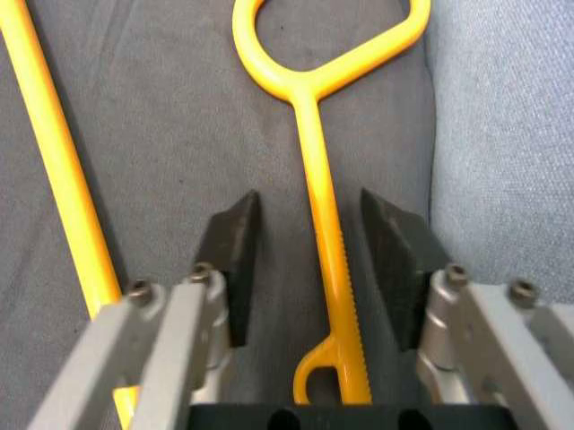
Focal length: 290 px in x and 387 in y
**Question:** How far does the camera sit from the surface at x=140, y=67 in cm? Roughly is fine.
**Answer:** about 15 centimetres

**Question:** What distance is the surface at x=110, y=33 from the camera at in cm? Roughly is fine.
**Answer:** about 14 centimetres

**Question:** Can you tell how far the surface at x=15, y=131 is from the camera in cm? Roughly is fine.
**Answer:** about 13 centimetres

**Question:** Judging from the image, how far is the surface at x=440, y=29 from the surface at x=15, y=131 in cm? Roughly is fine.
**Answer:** about 22 centimetres

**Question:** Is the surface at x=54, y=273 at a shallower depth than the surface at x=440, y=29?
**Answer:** yes

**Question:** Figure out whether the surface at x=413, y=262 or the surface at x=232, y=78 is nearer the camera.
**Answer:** the surface at x=413, y=262

